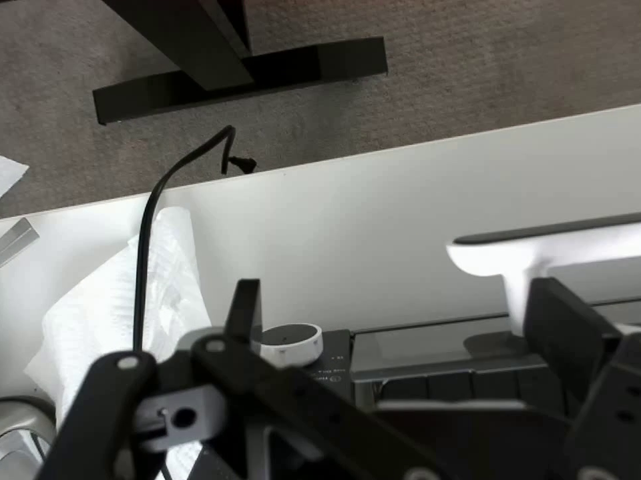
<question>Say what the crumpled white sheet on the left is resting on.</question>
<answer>The white table</answer>
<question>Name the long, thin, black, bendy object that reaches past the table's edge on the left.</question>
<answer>A black cable</answer>
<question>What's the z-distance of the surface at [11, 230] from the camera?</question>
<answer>14.3 in, roughly.</answer>
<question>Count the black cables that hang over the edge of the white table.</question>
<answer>There is one black cable.</answer>
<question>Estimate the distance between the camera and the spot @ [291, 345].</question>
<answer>The spot @ [291, 345] sits about 11.3 in away.</answer>
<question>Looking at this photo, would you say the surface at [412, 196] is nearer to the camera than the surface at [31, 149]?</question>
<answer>Yes</answer>
